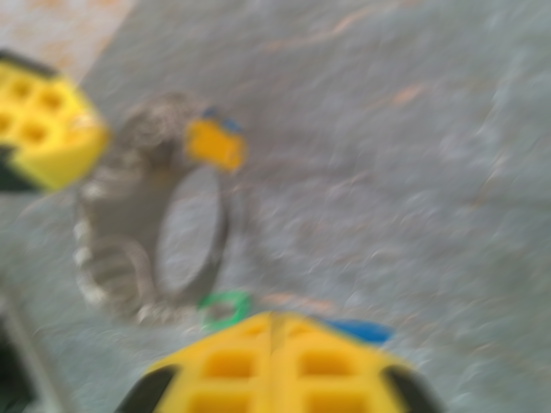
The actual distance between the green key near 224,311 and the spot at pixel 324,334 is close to 0.19 meters.
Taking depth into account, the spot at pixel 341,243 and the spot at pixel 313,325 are 0.16 meters apart.
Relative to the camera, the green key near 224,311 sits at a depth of 0.25 meters.
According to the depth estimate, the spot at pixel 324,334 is 0.08 meters from the camera.
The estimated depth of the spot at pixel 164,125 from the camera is 0.18 meters.
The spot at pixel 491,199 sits 0.20 meters from the camera.
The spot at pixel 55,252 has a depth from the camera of 0.41 meters.
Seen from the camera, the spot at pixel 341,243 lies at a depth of 0.23 meters.
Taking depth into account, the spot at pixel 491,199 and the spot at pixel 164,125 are 0.19 meters apart.
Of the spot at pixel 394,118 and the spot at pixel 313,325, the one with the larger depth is the spot at pixel 394,118.
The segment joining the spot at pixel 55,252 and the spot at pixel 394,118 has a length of 0.41 meters.
